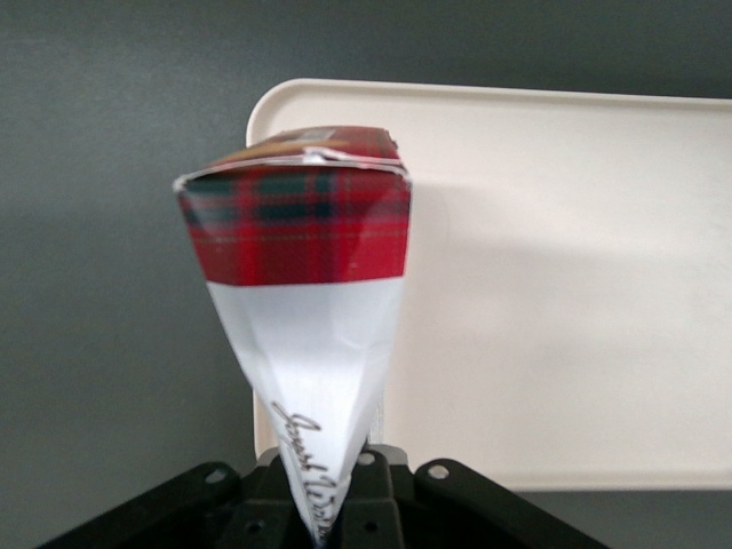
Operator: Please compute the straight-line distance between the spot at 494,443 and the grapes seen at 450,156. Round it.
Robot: Not in this picture.
